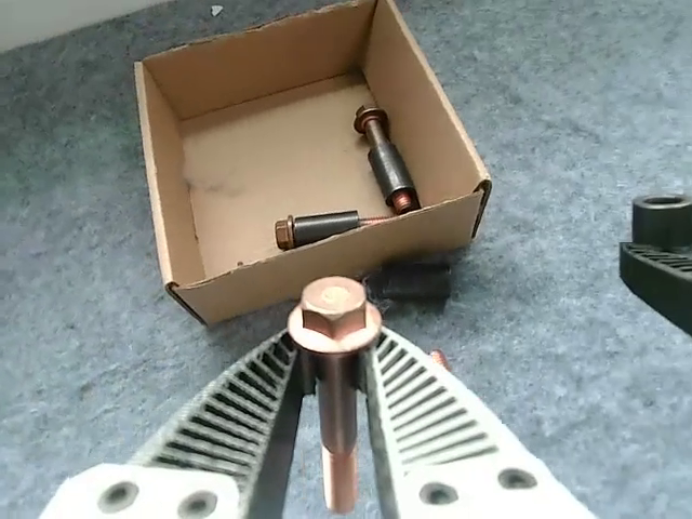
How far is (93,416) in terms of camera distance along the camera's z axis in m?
0.237

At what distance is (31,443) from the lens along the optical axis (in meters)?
0.233

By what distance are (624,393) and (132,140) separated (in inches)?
12.52

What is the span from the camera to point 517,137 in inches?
11.53

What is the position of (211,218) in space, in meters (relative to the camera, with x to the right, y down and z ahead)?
(-0.078, -0.024, 0.284)

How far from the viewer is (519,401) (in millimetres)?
222

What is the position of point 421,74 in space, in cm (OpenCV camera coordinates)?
(3.9, -9.7, 25.5)

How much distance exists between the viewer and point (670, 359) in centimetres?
22.4

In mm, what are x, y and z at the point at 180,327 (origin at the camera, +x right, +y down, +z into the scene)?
(-86, 35, 255)

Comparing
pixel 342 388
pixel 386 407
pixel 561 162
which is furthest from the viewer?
pixel 561 162

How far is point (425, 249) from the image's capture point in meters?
0.252

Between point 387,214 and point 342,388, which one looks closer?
point 342,388

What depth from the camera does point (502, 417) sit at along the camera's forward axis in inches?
8.65

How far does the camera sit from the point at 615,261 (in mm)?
249

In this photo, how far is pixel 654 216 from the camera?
159 mm

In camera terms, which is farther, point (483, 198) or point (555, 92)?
point (555, 92)

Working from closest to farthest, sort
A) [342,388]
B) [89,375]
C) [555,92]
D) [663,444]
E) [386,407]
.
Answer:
[386,407] → [342,388] → [663,444] → [89,375] → [555,92]

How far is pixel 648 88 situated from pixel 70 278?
1.186ft

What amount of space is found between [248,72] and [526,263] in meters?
0.201

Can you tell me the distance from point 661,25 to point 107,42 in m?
0.397

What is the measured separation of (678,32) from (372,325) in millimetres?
339

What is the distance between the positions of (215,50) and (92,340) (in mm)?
177
